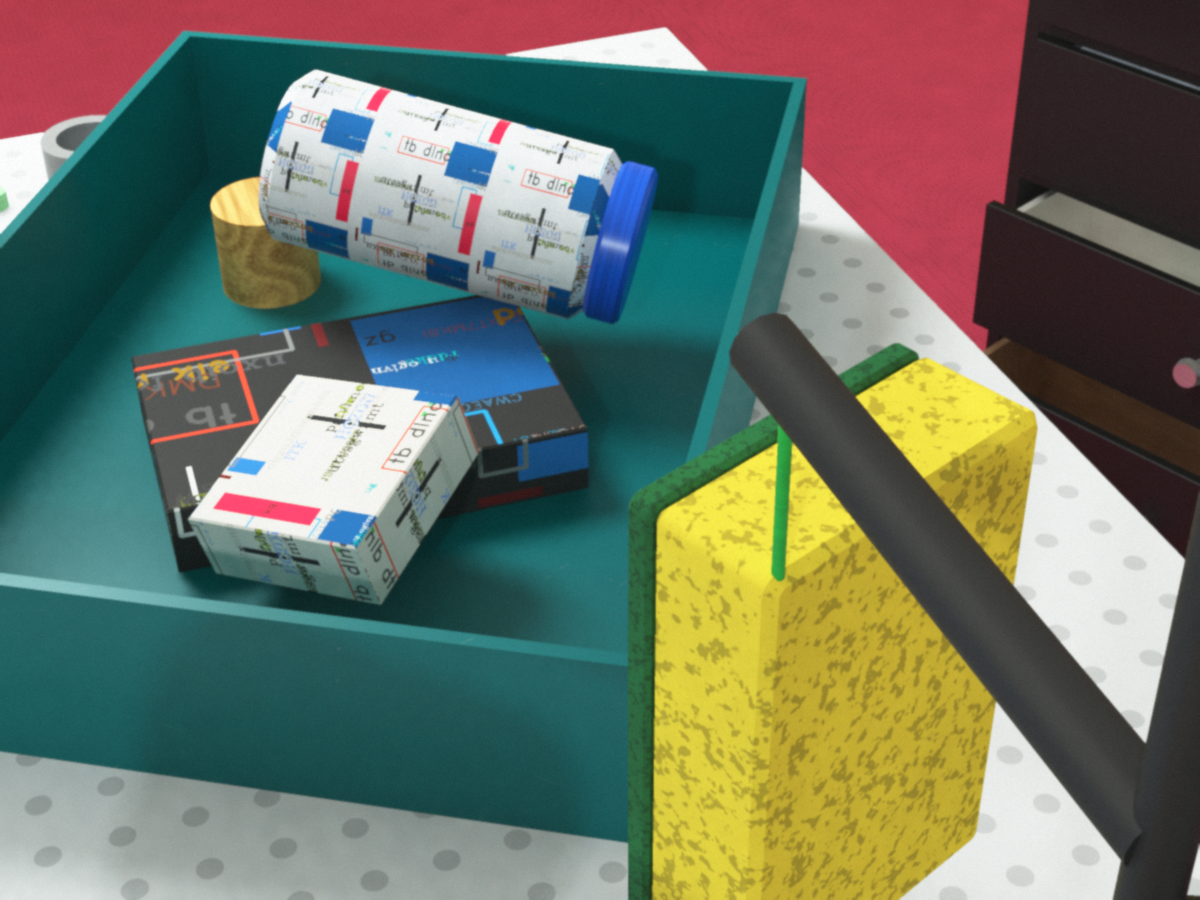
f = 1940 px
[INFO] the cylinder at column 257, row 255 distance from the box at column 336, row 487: 22 centimeters.
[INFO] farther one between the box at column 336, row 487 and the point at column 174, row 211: The point at column 174, row 211.
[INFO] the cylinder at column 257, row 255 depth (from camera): 85 centimeters.
